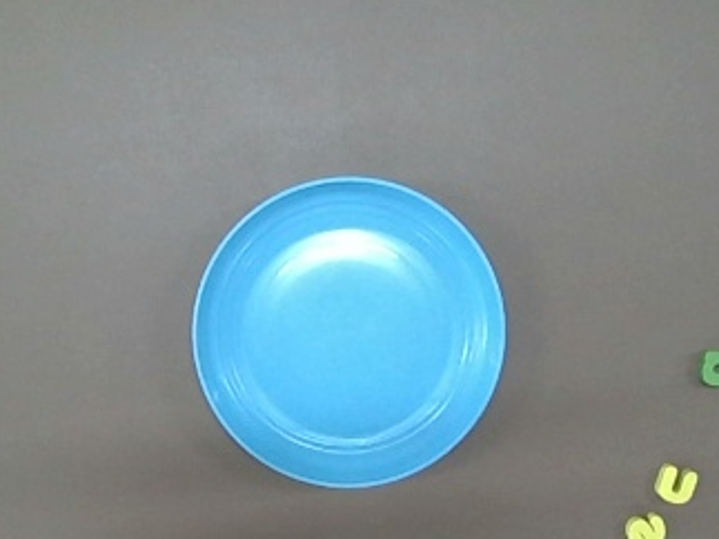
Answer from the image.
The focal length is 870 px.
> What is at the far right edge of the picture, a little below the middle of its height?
It is a small green piece shaped like a letter, partly cut off by the edge.
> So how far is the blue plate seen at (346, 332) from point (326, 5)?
approximately 8.2 in
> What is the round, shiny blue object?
It is a blue plate.
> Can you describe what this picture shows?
A blue plate sits on a plain grey-brown surface, with a few small green and yellow letter-shaped pieces near the right edge.
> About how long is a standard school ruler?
About 30 centimetres.
